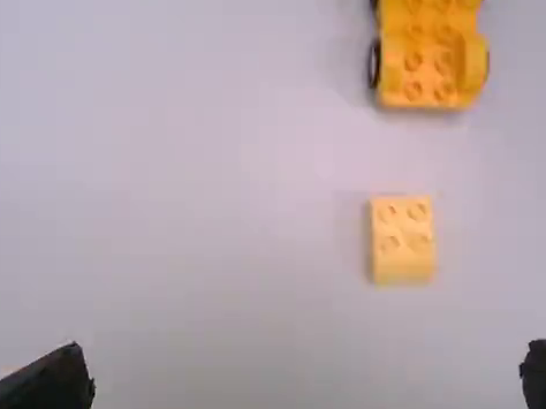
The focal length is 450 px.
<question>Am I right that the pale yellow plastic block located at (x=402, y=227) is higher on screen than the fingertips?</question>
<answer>yes</answer>
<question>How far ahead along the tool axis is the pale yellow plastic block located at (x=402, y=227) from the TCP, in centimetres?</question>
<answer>14.3 cm</answer>
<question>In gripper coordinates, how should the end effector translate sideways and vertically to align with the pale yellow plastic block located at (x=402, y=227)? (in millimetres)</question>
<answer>right 52 mm and down 46 mm</answer>
